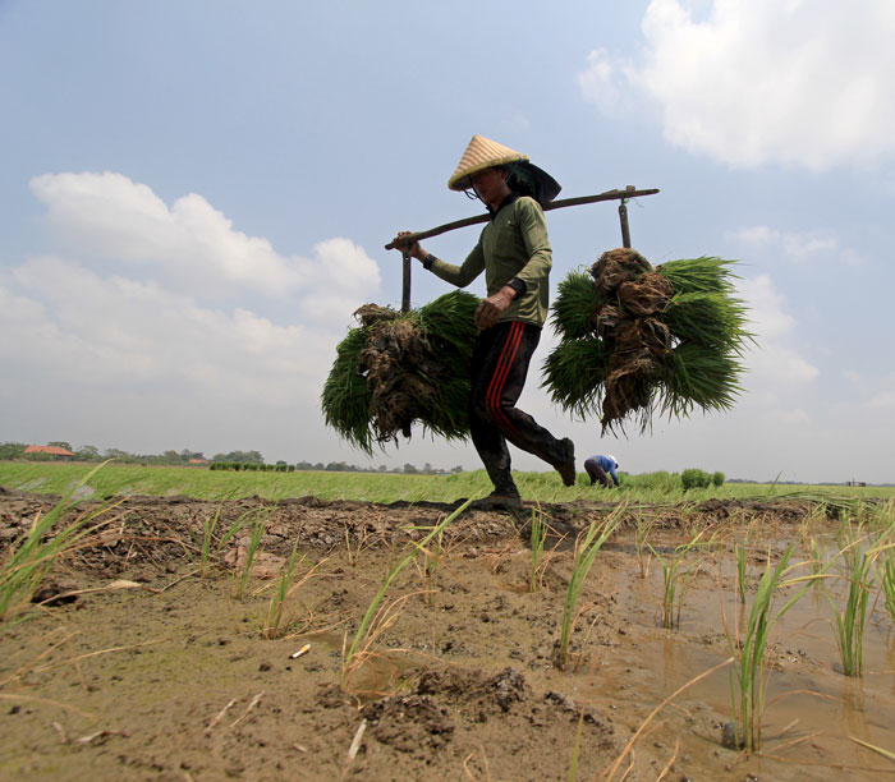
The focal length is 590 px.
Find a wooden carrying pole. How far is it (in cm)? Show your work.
Pixel: (546, 208)
Edges: (385, 247), (656, 188)
Apparent size = √((656 − 385)² + (247 − 188)²) = 277 px
Real size ≈ 133.2 cm
Distance = focal length × real size ÷ apparent size = 590 × 133.2 ÷ 277 = 283.7 cm
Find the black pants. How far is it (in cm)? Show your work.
Pixel: (500, 403)
Edges: (500, 323), (513, 493)
Apparent size = √((513 − 500)² + (493 − 323)²) = 170 px
Real size ≈ 70.5 cm
Distance = focal length × real size ÷ apparent size = 590 × 70.5 ÷ 170 = 244.7 cm
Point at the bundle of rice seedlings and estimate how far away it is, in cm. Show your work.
Pixel: (647, 340)
Edges: (545, 363), (744, 317)
Apparent size = √((744 − 545)² + (363 − 317)²) = 204 px
Real size ≈ 91.1 cm
Distance = focal length × real size ÷ apparent size = 590 × 91.1 ÷ 204 = 263.5 cm
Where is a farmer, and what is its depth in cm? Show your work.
Pixel: (505, 309)
Edges: (498, 143), (515, 509)
Apparent size = √((515 − 498)² + (509 − 143)²) = 366 px
Real size ≈ 156.3 cm
Distance = focal length × real size ÷ apparent size = 590 × 156.3 ÷ 366 = 252.0 cm
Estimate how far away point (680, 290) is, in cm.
265.2
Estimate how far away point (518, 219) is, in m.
2.536
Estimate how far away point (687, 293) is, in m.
2.661
